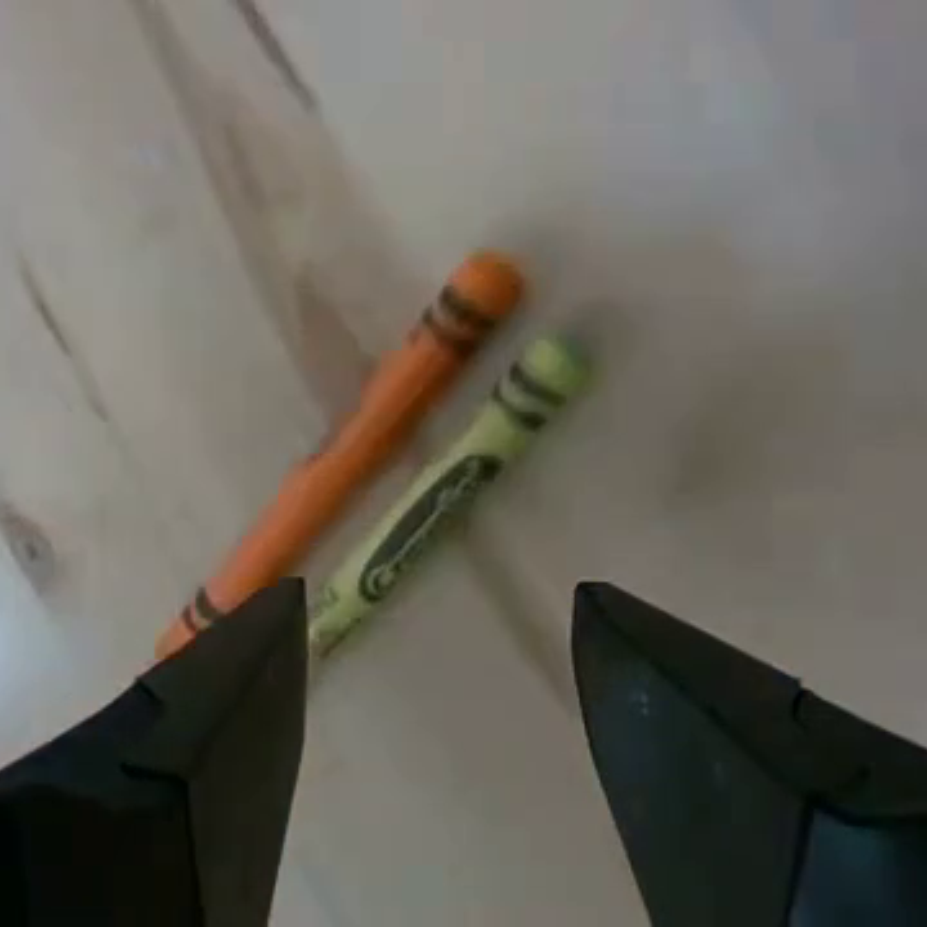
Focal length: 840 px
my fingertips and the orange crayon at (415, 374), less than 2 cm apart? Write 1 for yes and 0 for no.
=> 0
The yellow-green crayon at (547, 377) is on the left or the right of the end effector?
=> Right.
